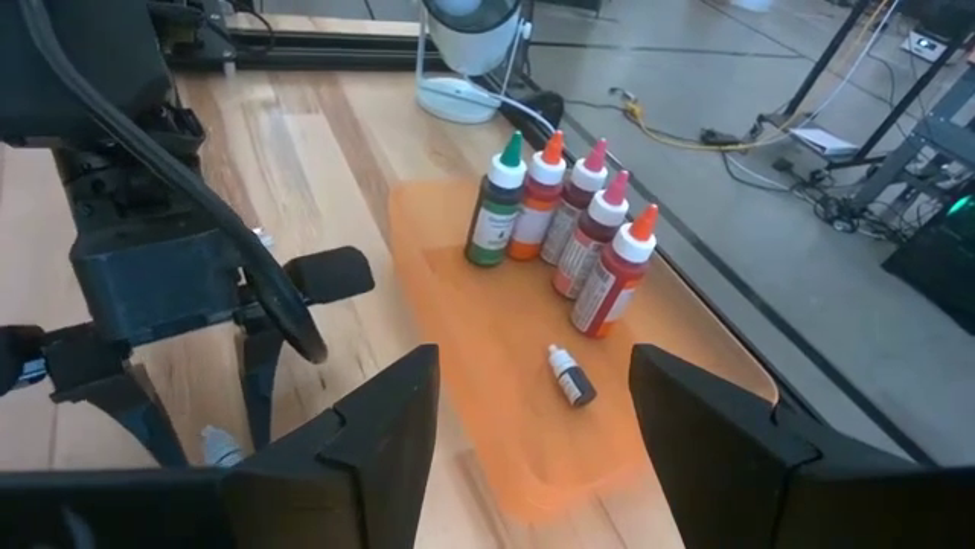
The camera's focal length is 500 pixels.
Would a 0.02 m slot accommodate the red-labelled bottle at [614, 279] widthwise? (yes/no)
no
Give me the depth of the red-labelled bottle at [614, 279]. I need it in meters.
about 0.355 m
